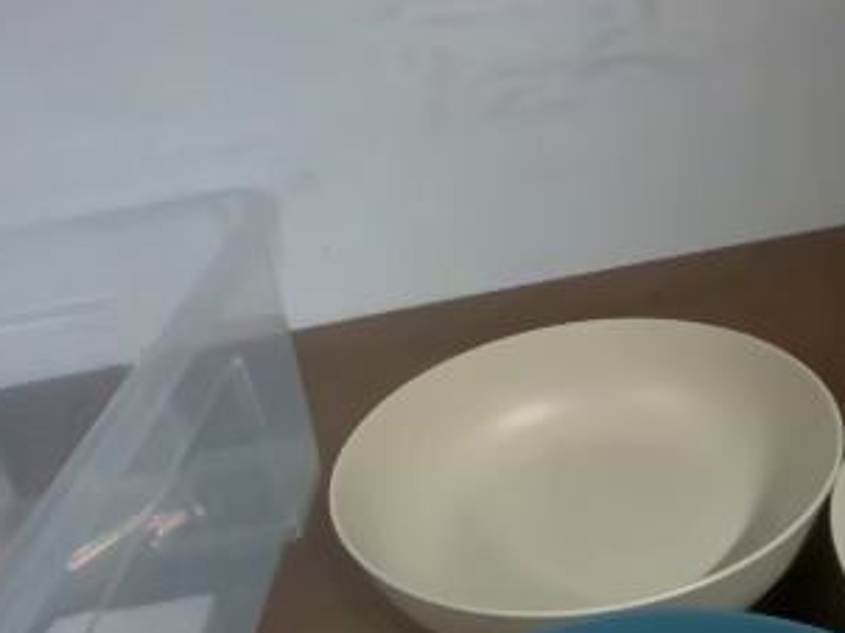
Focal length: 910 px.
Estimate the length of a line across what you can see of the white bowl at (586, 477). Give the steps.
Physical size ≈ 19.7 cm
Opposite edges: (334, 514), (841, 438)
Apparent size = sqrt((841 - 334)^2 + (514 - 438)^2) = 513 px
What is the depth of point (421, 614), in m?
0.318
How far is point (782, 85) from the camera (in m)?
0.571
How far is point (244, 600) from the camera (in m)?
0.353
